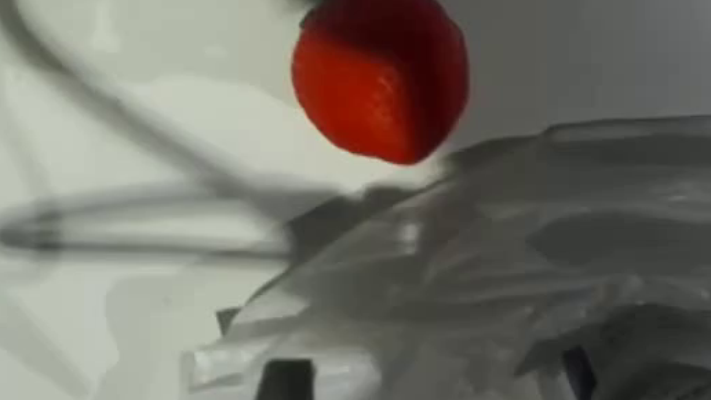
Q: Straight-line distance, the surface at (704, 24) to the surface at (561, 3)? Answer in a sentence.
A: Measured in 3D, the distance from the surface at (704, 24) to the surface at (561, 3) is 41 millimeters.
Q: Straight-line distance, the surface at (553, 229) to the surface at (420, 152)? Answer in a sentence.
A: Measured in 3D, the distance from the surface at (553, 229) to the surface at (420, 152) is 49 millimeters.
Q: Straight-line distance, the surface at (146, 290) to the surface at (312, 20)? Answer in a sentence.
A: Measured in 3D, the distance from the surface at (146, 290) to the surface at (312, 20) is 109 millimeters.
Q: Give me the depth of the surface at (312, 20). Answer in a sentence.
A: The range from the camera to the surface at (312, 20) is 254 millimeters.
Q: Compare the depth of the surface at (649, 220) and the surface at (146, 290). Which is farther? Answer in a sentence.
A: Checking the surface at (649, 220) against the surface at (146, 290), the farther from the camera turns out to be the surface at (146, 290).
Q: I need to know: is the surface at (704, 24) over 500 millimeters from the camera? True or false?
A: false
